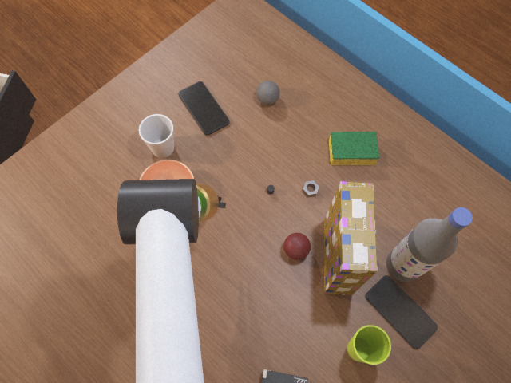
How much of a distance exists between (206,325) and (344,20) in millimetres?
816

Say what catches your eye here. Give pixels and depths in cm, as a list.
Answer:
- box (350, 238): 79.9 cm
- ball (267, 92): 110.3 cm

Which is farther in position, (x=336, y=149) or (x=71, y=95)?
(x=71, y=95)

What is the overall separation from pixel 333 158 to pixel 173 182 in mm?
490

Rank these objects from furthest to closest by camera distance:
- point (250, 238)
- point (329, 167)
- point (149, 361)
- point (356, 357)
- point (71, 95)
point (71, 95) → point (329, 167) → point (250, 238) → point (356, 357) → point (149, 361)

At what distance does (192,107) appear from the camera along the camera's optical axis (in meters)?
1.137

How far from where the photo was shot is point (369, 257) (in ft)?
2.582

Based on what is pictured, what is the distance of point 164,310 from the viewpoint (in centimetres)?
52.7

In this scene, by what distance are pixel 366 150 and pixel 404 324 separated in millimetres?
380

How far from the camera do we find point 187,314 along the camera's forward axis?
53.7 cm

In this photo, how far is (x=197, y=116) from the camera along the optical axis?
1.127 m

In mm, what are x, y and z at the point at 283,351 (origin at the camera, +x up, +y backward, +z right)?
(-316, -931, 54)

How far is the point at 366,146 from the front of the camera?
3.500ft

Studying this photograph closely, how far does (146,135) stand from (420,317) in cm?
69.9

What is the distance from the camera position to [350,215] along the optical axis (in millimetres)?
816

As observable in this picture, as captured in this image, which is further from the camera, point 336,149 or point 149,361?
point 336,149

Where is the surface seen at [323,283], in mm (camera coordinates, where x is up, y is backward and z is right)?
(-192, -983, 142)

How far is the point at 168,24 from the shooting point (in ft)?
6.852
